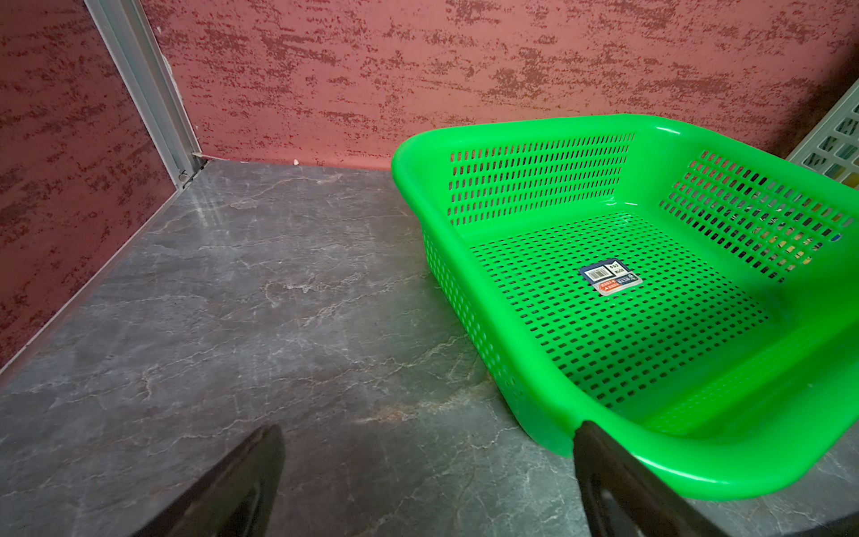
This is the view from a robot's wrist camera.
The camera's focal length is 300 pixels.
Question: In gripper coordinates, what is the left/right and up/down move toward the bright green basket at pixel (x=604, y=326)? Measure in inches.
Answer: Right by 6.0 inches and down by 2.8 inches.

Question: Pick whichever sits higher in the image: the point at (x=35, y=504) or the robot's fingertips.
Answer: The robot's fingertips.

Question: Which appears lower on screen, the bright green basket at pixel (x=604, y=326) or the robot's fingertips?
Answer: The robot's fingertips.

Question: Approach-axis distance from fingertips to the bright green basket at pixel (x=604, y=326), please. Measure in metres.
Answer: ~0.145 metres.

